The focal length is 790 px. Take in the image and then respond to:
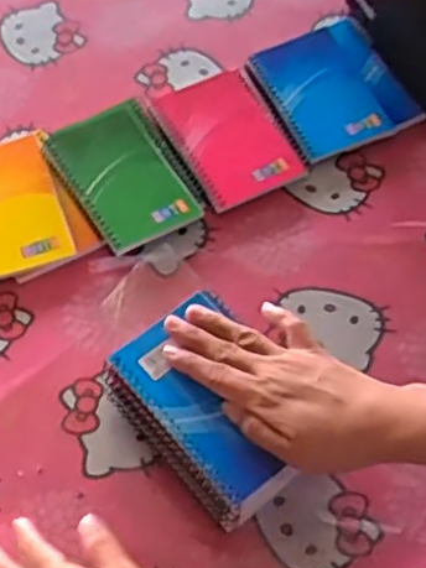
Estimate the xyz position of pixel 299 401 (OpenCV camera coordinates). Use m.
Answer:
(0.052, 0.072, 0.481)

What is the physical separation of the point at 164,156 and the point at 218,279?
122mm

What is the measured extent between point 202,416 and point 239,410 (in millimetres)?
26

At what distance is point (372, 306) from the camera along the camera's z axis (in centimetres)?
62.2

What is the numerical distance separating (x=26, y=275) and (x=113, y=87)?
21.4cm

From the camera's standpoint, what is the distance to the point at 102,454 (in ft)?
1.809

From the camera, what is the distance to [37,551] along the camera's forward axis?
0.475 meters

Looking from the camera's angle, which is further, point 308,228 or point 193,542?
point 308,228

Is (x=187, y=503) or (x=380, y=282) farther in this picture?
(x=380, y=282)

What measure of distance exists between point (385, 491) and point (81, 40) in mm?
492

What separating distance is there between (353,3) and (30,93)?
12.34 inches

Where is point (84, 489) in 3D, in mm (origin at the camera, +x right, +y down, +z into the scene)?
(-89, 143, 538)

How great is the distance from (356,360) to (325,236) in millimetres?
109

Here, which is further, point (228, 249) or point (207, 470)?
point (228, 249)

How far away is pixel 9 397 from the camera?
0.570 m

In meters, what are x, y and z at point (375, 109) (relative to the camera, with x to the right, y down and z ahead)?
(0.139, -0.150, 0.709)

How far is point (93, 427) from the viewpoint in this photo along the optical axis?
0.562 meters

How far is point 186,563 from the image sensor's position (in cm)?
51.4

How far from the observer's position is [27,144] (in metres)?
0.677

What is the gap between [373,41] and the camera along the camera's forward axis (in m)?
0.755

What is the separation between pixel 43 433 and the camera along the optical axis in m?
0.556
